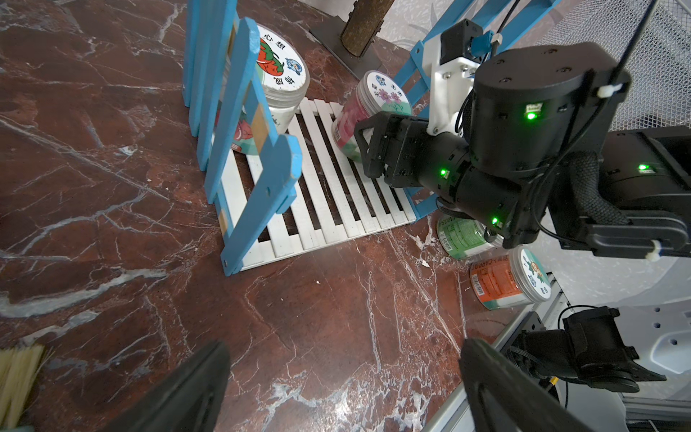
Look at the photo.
I need the offset from my fingertips to the flower seed jar located at (388, 97) along my own left/right, up/down and forward/back axes.
(A) left 0.058 meters, up 0.073 meters, forward 0.283 meters
(B) right 0.058 meters, down 0.073 meters, forward 0.283 meters
(C) right 0.058 meters, up 0.073 meters, forward 0.283 meters
(D) left 0.058 meters, down 0.073 meters, forward 0.283 meters
=> C
How much lateral travel brings the tool tip in line with the carrot seed jar located at (499, 284)?
(A) left 0.252 meters
(B) right 0.252 meters
=> B
is the gripper right of the green-labelled jar located at (461, 235)
(A) No
(B) Yes
=> A
Robot, how far forward along the gripper's pointing direction is the carrot seed jar located at (499, 284) from your fingertips?
(A) 0.238 meters
(B) 0.125 meters
=> A
